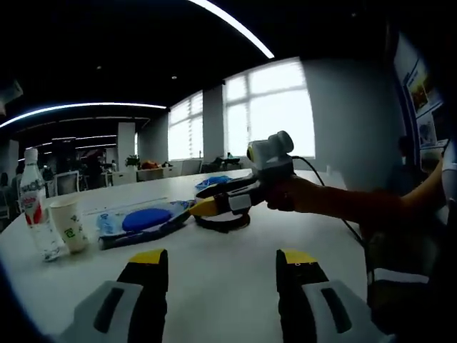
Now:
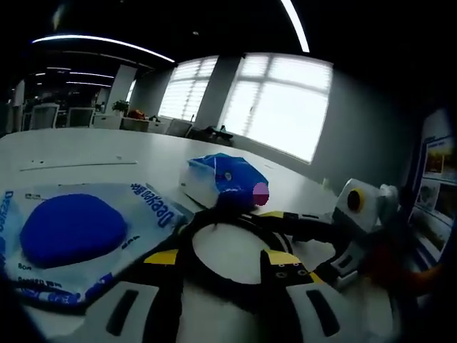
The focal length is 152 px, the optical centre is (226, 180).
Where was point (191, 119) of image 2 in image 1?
[199, 156]
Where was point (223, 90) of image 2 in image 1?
[218, 120]
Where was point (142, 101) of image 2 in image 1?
[150, 151]
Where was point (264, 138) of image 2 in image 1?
hidden
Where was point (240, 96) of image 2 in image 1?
[234, 120]
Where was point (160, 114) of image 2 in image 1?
[170, 159]
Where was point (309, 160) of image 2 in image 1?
[313, 155]
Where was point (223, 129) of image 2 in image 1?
[230, 156]
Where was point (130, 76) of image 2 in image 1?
[130, 130]
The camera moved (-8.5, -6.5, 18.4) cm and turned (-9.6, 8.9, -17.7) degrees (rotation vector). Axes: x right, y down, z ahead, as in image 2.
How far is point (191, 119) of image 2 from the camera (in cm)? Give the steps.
In image 1: (199, 156)
Lens distortion: too large to triangulate
Depth: about 324.6 cm
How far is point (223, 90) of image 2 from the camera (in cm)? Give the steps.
In image 1: (218, 120)
Lens distortion: too large to triangulate
Depth: about 263.9 cm
